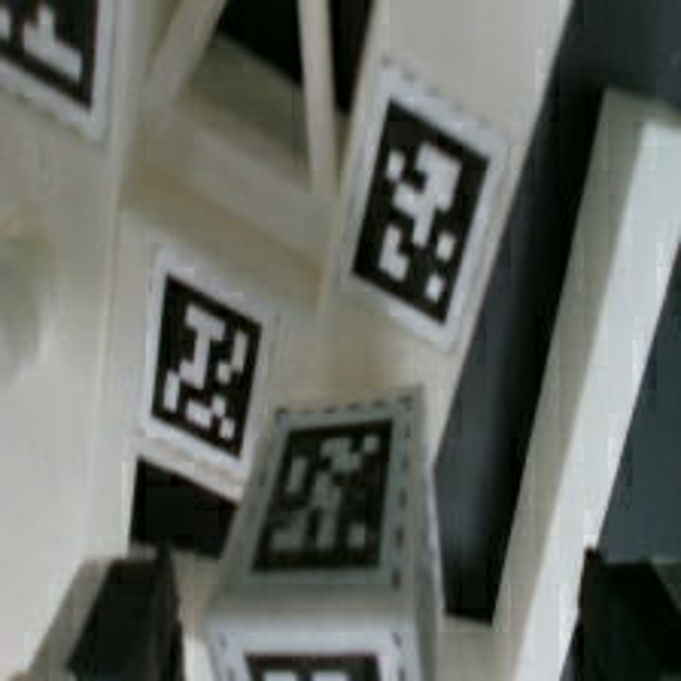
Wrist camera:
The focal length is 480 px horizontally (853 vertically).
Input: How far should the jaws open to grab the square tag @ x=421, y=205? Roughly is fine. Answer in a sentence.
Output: The span of the square tag @ x=421, y=205 from edge to edge is 3 cm.
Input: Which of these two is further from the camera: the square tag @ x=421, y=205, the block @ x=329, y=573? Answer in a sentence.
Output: Of the square tag @ x=421, y=205 and the block @ x=329, y=573, the more distant from the viewpoint is the square tag.
